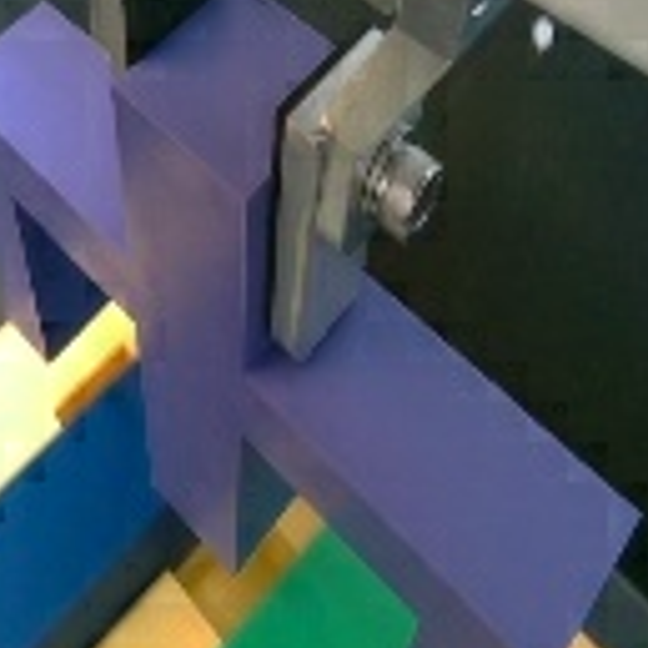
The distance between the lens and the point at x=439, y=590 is 13.6 centimeters.
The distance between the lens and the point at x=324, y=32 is 34.1 centimeters.
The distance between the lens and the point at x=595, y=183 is 28.2 centimeters.
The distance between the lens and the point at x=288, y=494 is 20.4 centimeters.
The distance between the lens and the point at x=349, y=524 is 14.7 centimeters.
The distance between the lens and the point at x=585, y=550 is 13.9 centimeters.
